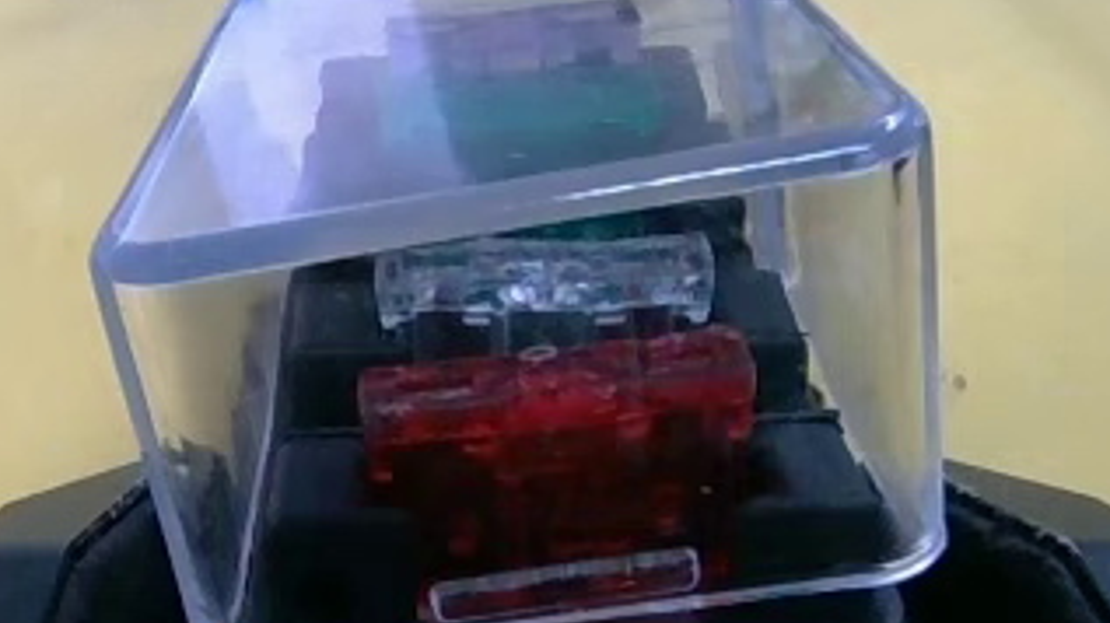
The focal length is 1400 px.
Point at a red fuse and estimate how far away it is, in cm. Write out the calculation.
Pixel: (569, 474)
Edges: (378, 499), (740, 455)
Apparent span = sqrt((740 - 378)^2 + (499 - 455)^2) = 365 px
True span: about 1.9 cm
Distance from the camera = focal length * true span / apparent span = 1400 * 1.9 / 365 = 7.3 cm
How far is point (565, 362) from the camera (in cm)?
7.4
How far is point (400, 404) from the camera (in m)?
0.073
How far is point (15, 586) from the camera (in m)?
0.073
